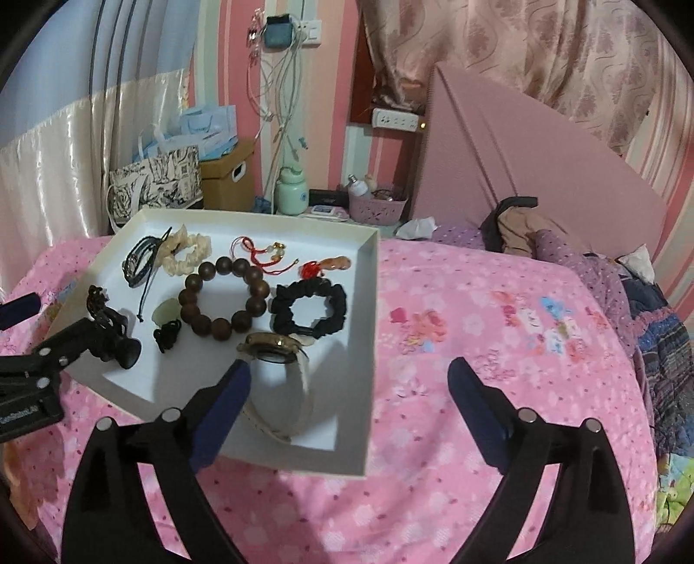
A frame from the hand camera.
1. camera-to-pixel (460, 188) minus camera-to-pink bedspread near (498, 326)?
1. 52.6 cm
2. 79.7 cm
1.
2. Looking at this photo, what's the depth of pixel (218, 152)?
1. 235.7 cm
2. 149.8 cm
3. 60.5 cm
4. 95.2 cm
3.
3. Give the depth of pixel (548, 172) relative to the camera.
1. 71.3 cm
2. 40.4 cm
1.
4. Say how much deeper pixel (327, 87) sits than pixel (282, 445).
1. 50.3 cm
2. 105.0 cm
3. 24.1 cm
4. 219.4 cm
1.
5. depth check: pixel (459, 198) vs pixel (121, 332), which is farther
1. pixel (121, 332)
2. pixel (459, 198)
2.
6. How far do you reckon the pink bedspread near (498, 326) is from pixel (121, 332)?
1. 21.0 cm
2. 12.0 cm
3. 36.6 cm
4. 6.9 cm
3.
